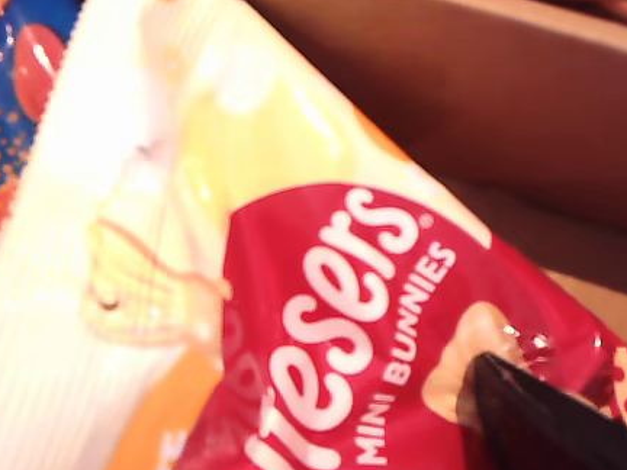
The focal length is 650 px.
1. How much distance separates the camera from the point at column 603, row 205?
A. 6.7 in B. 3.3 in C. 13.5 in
A. 6.7 in
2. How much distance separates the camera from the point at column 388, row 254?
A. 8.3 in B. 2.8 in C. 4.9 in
C. 4.9 in
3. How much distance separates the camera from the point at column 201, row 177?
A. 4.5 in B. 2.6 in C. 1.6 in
A. 4.5 in
